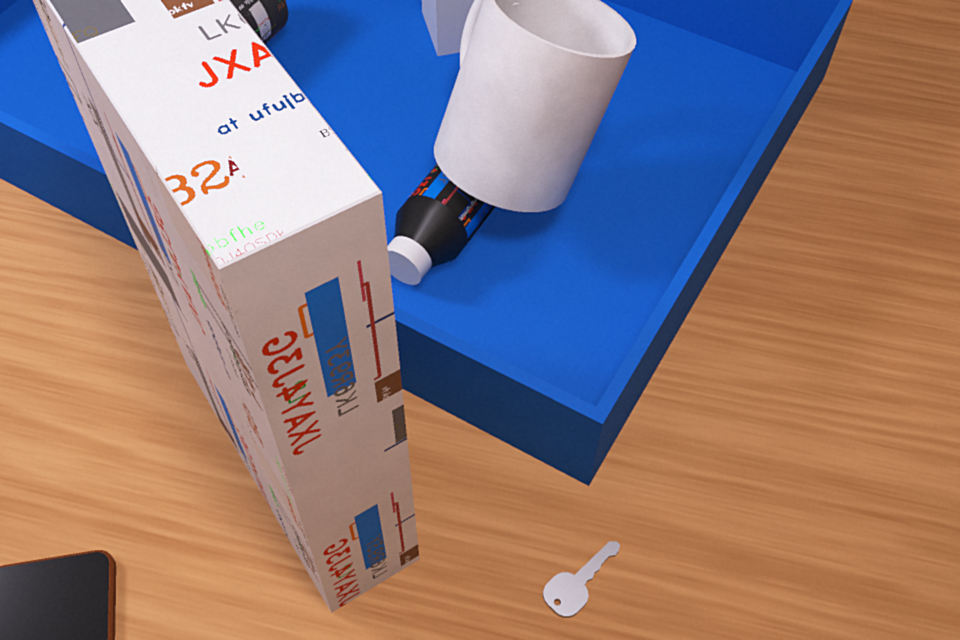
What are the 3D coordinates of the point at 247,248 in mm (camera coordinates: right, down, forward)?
(-69, -21, 309)

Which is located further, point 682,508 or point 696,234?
point 696,234

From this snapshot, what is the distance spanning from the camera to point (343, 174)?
1.071 ft

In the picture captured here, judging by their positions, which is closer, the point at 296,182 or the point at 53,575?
the point at 296,182

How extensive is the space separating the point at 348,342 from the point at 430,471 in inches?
9.70

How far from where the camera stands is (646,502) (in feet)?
1.957

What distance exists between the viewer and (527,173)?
617mm

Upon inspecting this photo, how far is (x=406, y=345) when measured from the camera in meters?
0.592

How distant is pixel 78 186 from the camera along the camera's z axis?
2.200 ft

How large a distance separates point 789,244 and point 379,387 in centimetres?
39.5

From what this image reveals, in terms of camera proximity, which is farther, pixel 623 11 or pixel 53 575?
pixel 623 11

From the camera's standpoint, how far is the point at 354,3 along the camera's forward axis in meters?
0.839

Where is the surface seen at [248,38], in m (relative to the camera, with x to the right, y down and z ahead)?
(-0.081, -0.098, 0.362)

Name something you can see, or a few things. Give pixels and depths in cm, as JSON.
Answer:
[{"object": "mug", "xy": [530, 98], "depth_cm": 58.5}, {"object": "key", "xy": [574, 585], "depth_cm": 56.4}]

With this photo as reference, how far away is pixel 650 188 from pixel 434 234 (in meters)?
0.172

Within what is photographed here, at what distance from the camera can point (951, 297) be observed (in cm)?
68.1

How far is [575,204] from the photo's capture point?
2.362 ft

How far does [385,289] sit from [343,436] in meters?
0.086
